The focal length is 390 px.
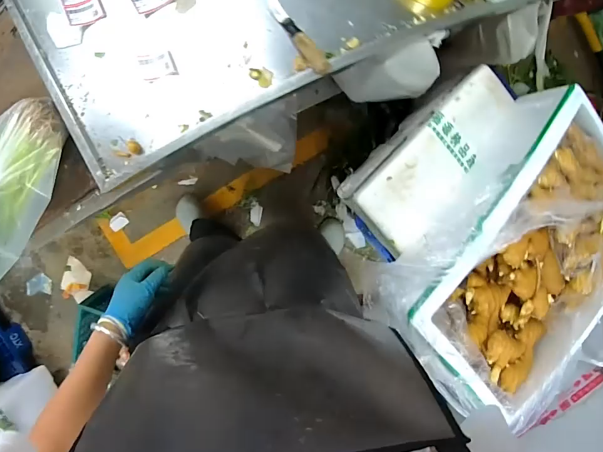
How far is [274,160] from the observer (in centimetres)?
109.1

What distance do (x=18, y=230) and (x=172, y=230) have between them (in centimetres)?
74.8

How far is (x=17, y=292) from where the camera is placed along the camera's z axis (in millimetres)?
1400

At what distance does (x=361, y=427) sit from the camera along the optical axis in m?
0.22

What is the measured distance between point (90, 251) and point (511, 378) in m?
1.46

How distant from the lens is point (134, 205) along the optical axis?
1.36m

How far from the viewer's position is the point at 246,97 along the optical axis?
57.8 cm

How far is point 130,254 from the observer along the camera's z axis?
141.8 cm

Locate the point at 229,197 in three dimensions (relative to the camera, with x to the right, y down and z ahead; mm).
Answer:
(-261, -106, 1392)

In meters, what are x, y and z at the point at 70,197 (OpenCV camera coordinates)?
(-0.578, -0.088, 0.857)

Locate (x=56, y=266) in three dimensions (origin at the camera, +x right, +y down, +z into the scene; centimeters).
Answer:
(-103.1, 15.2, 139.1)

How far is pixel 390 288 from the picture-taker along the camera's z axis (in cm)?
62.2

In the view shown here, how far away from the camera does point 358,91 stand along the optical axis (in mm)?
924

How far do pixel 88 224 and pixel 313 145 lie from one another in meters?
0.94

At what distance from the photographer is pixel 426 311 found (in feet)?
1.86
